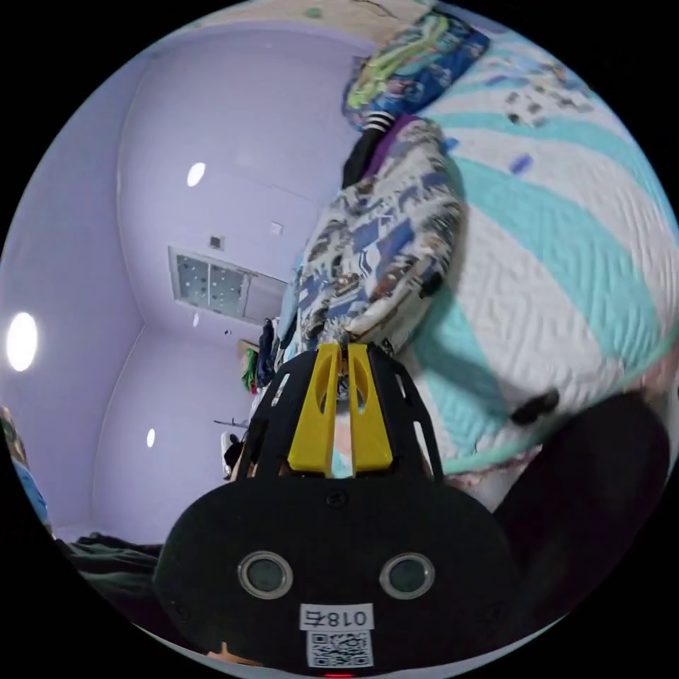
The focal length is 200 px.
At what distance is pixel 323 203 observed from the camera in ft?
4.038

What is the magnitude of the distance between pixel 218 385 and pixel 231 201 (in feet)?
7.402

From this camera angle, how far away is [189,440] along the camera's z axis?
1.904 meters

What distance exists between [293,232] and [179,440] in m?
2.672

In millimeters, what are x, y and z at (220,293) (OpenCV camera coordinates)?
(-1356, -593, 1934)

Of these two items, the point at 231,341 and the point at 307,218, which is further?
the point at 231,341

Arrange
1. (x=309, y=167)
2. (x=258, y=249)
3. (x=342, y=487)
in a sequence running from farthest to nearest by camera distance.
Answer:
(x=258, y=249)
(x=309, y=167)
(x=342, y=487)

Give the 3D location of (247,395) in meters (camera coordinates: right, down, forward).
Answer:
(-1.323, 0.668, 2.548)

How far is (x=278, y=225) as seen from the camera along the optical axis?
135.3 cm

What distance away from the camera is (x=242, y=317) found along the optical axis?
2258 mm

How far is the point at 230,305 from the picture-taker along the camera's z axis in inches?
82.50

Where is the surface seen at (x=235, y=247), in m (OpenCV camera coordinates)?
(-0.947, -0.876, 1.489)

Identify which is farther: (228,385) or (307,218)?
(228,385)

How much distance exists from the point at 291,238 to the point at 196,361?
2.241 metres

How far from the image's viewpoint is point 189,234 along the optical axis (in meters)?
1.314

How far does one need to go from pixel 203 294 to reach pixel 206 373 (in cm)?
113.9

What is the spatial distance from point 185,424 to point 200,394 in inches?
17.76

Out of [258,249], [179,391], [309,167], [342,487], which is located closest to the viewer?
[342,487]

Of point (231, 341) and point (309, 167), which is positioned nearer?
point (309, 167)

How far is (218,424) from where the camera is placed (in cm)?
219.0

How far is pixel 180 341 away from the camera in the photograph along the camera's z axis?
2.448 m

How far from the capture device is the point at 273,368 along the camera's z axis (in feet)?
3.138

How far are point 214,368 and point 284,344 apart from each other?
88.64 inches
